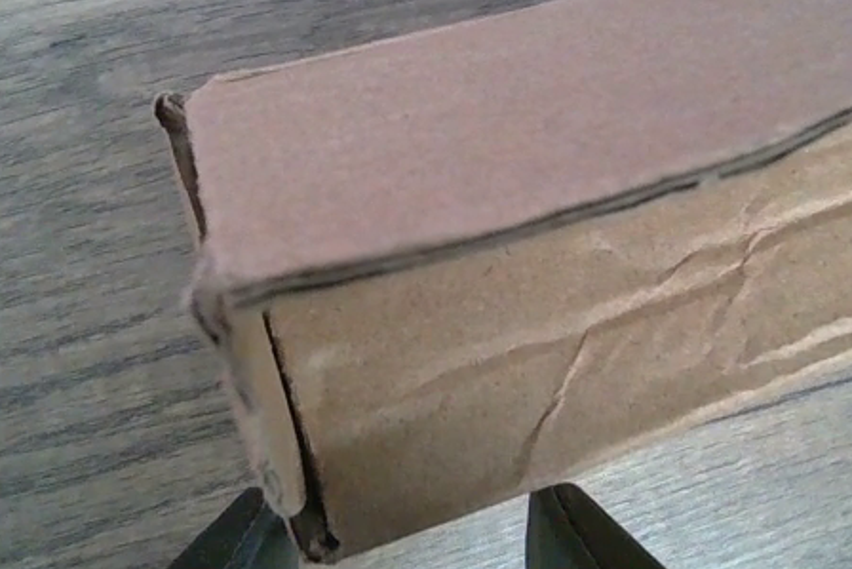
The box at (512, 246) lies ahead of the gripper tips, along the gripper axis, by 0.5 in.
For pointing at the box at (512, 246), the required shift in the wrist image is up.
To bring the tool in line with the box at (512, 246), nudge it right.
